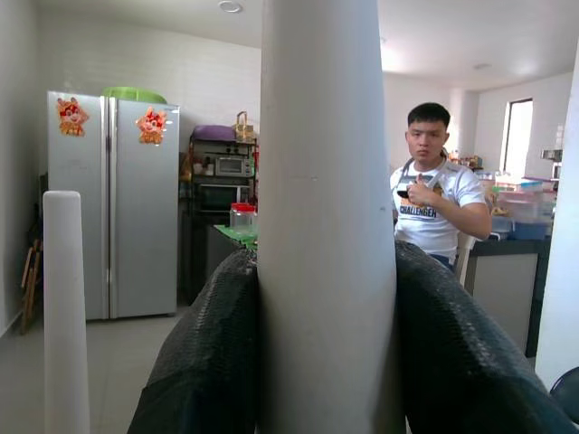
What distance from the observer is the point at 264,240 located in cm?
7.7

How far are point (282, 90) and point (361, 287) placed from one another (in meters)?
0.043

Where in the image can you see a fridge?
(113, 208)

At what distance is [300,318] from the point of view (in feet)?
0.236

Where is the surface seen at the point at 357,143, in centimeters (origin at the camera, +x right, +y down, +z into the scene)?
(1.3, -1.4, 7.5)

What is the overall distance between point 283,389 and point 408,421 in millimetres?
25

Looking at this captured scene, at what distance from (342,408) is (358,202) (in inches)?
1.56

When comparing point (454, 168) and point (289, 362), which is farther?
point (454, 168)

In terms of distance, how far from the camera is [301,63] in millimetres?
75

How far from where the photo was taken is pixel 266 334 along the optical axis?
2.99 inches

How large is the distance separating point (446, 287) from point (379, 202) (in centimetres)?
2.1

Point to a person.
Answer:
(432, 204)

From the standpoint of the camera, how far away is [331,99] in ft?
0.243

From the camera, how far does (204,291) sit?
0.075 metres

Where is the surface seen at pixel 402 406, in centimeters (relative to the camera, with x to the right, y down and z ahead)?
(2.2, 3.8, 7.3)

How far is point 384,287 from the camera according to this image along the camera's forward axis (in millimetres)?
74

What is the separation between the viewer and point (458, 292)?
2.76 inches

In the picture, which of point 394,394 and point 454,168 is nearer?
point 394,394
